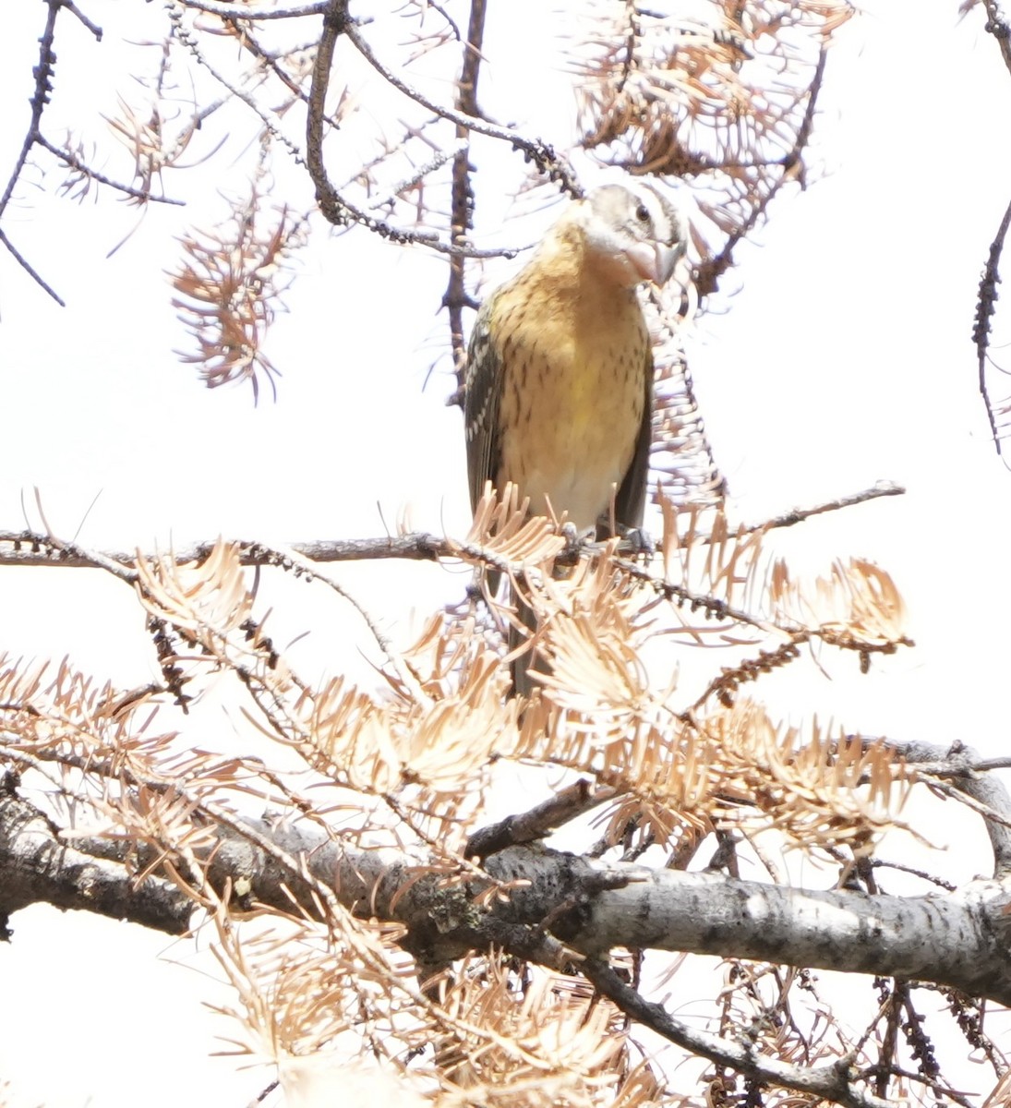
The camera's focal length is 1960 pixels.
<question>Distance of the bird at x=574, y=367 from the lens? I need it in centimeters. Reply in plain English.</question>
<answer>The bird at x=574, y=367 appears at a camera distance of 64.2 centimeters.</answer>
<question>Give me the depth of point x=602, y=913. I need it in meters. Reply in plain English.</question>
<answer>Point x=602, y=913 has a depth from the camera of 0.375 meters.</answer>
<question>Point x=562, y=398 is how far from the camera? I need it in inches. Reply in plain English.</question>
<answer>The z-distance from the camera to point x=562, y=398 is 25.5 inches.</answer>
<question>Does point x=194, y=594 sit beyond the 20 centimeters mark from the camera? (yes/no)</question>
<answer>yes</answer>
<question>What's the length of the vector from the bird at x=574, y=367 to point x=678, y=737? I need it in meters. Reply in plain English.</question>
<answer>The distance from the bird at x=574, y=367 to point x=678, y=737 is 0.329 meters.</answer>
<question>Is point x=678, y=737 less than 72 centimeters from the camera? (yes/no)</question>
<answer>yes</answer>
